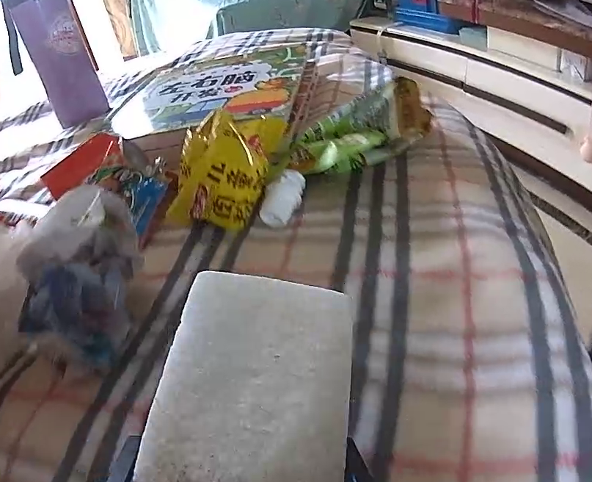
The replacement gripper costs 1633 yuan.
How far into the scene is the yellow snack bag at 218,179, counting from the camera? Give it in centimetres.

21.9

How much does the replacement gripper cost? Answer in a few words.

1633 yuan

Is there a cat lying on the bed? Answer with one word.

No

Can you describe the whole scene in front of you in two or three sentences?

I'm looking across a bed covered with a beige plaid cloth with dark and red stripes. Several items lie on it, including shiny packets, a flat colourful box with Chinese writing, a small white object and a crumpled plastic bag. Pale drawers stand along the right side, and a purple item stands at the upper left.

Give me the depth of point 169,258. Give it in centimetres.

21.8

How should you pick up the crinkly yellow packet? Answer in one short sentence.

Grip it gently by a crumpled edge so the contents aren't crushed.

